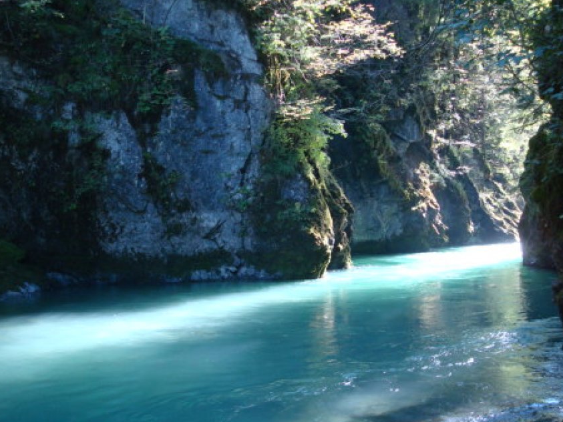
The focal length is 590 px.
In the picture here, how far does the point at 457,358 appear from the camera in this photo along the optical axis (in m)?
7.21

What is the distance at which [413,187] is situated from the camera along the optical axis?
944 inches

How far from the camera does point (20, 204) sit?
15.0m

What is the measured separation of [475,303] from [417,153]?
14.9 m

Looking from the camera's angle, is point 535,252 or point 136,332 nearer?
point 136,332

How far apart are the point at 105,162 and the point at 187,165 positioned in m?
2.06

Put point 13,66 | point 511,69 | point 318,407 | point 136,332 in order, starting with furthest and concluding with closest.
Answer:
point 13,66 → point 136,332 → point 318,407 → point 511,69

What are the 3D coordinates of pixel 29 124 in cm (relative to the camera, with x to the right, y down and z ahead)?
(-627, -215, 1497)

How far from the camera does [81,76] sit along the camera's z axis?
601 inches

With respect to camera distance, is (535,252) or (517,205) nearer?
(535,252)

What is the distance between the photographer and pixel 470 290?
1274cm

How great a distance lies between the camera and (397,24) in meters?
22.7

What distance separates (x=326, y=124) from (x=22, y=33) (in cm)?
813

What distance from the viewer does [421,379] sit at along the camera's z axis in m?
6.52

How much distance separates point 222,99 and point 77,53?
3.88 meters

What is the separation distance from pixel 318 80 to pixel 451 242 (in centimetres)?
1187

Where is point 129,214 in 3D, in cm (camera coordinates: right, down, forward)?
(-392, 10, 1544)

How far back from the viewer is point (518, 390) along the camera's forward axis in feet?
19.4

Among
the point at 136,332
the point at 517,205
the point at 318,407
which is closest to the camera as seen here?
the point at 318,407

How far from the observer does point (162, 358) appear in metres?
7.94

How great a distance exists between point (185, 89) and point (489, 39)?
1044cm

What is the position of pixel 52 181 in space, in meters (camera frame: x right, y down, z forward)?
(-5.79, -0.75, 15.19)

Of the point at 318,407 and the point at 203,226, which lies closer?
the point at 318,407
